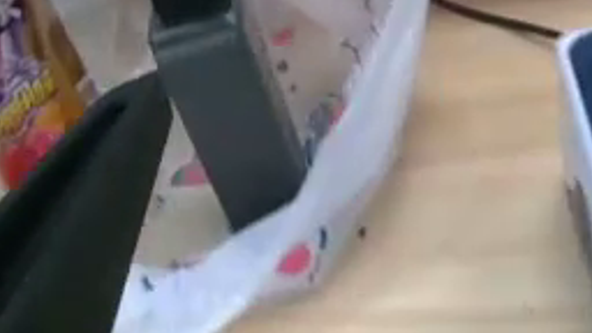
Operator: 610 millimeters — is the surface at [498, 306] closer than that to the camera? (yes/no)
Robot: yes
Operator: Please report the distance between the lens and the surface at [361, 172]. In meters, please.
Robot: Maybe 0.298 meters.
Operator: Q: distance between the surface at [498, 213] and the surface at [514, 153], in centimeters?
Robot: The distance is about 3.7 centimeters.
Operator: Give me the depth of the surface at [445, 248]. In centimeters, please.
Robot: The camera is 29.2 centimeters from the surface at [445, 248].
